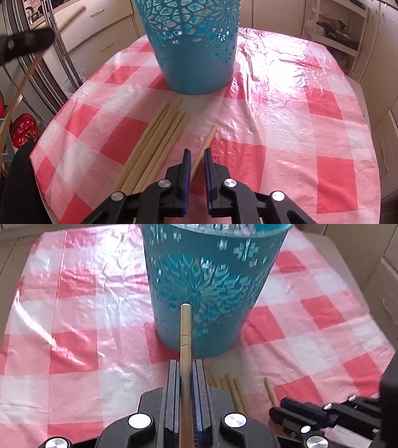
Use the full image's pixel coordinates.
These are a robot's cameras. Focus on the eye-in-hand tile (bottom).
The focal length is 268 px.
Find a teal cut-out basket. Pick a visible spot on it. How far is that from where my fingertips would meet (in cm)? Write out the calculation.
Where the fingertips would meet: pixel (180, 369), depth ≈ 13.1 cm
Teal cut-out basket: pixel (212, 266), depth ≈ 21.5 cm
Ahead = object depth − fingertip depth = 21.5 − 13.1 = 8.4 cm
Right of the fingertips ≈ 2.6 cm
Down from the fingertips ≈ -6.2 cm
Straight-line distance = √(ahead² + right² + down²) = √(8.4² + 2.6² + (-6.2)²) = 10.8 cm
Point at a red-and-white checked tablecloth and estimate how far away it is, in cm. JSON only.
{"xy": [79, 296], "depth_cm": 37.5}
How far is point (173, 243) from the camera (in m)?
0.212
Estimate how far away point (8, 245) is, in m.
1.258
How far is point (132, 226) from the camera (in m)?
0.521
